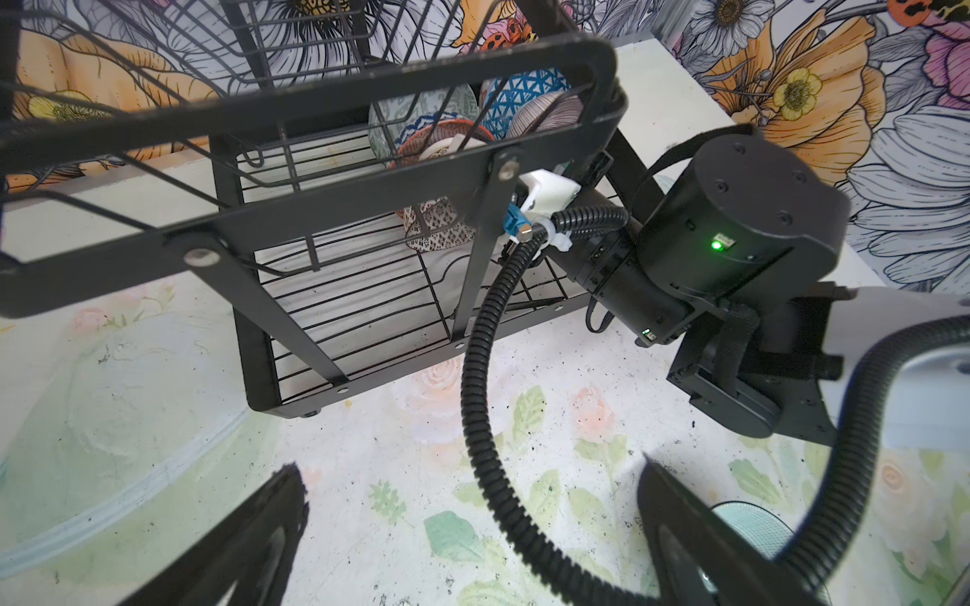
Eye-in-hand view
the dish rack located at (355, 310) from gripper fingertips: 27cm
